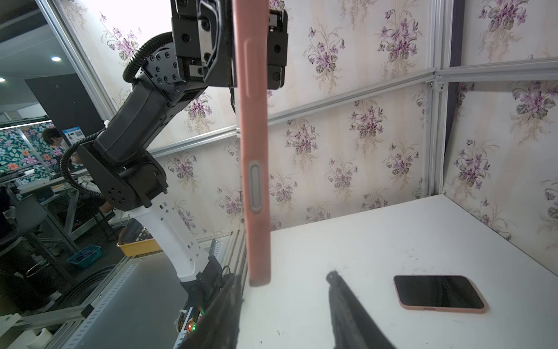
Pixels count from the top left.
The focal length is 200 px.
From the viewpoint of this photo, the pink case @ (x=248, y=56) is 0.069 m away.
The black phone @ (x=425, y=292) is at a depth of 0.433 m.
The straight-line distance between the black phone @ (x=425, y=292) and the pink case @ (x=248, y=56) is 0.568 m.
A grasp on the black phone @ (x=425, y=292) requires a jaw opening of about 0.074 m.
